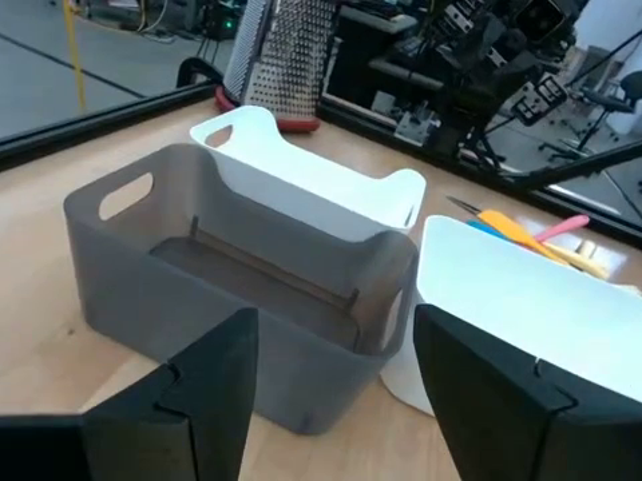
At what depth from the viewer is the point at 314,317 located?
332 millimetres

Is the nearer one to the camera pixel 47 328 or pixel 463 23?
pixel 47 328

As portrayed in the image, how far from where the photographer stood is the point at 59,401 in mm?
216

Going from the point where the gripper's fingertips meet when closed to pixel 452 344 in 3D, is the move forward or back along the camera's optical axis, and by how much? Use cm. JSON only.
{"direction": "back", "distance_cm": 2.4}

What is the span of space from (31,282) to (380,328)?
0.23 meters

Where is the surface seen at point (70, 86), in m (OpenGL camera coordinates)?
(-1.653, 1.018, -2.737)

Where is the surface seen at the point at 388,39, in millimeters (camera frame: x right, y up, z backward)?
(156, 472, -1030)

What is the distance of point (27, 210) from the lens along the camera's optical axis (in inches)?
12.75

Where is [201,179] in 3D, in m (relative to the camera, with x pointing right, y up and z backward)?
(-0.096, 0.048, -0.339)

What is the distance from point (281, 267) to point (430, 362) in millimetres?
262

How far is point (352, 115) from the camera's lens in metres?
0.77

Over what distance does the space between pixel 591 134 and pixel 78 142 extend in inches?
207.43

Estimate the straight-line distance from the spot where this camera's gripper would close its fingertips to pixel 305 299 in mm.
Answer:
237

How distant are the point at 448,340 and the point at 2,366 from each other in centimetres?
24.3

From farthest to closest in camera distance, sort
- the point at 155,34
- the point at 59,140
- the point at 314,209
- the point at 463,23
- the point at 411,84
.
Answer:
the point at 155,34
the point at 411,84
the point at 463,23
the point at 59,140
the point at 314,209

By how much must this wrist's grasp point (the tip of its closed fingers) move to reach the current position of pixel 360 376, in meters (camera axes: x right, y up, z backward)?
(0.016, -0.045, -0.099)

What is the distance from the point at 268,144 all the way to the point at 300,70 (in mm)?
229

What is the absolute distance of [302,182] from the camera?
453mm

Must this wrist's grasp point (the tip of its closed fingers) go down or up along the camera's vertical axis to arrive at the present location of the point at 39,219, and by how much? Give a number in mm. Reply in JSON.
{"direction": "up", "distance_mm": 36}

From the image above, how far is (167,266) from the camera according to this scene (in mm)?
210

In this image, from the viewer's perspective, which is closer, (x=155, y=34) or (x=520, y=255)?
(x=520, y=255)

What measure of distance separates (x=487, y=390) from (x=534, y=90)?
557mm

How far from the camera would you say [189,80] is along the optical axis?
70.6cm

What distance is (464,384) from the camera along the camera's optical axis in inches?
3.22

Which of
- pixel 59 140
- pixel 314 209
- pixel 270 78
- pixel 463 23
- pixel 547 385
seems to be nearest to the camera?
pixel 547 385

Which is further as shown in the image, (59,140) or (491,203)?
(491,203)

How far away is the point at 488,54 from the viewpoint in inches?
20.34
